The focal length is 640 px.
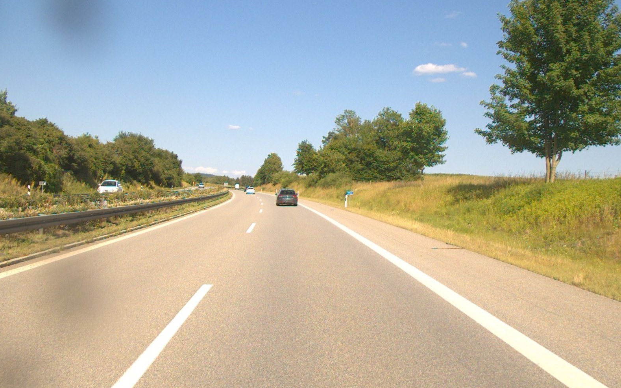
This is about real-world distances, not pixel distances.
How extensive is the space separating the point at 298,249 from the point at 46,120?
2697 inches

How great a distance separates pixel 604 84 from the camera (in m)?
30.6

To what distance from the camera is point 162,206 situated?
3126 cm

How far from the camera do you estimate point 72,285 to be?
10.1 meters

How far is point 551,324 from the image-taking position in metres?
7.41

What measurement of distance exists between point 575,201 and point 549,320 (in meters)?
17.8

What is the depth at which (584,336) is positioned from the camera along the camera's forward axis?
22.3 ft

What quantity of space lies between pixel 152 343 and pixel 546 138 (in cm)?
2845

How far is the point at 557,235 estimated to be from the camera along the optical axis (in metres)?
20.8

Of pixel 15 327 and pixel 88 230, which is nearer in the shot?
pixel 15 327

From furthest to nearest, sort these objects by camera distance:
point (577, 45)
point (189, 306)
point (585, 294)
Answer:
point (577, 45) → point (585, 294) → point (189, 306)

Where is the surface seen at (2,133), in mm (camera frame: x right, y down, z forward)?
(-27081, -5078, 55646)

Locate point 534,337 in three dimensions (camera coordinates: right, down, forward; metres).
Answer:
(2.35, 1.44, 6.72)

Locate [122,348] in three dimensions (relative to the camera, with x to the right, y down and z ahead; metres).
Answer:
(-1.86, 1.46, 6.28)

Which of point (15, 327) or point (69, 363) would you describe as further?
point (15, 327)

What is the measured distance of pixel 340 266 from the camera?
1291cm

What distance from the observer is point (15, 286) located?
32.9 feet

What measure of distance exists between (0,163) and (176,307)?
54.0 meters

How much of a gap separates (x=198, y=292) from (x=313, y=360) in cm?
399

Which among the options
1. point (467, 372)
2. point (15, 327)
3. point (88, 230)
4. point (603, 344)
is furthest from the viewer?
point (88, 230)

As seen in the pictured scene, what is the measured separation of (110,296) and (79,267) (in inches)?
148

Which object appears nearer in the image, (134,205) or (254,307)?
(254,307)

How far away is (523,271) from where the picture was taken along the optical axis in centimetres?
1226
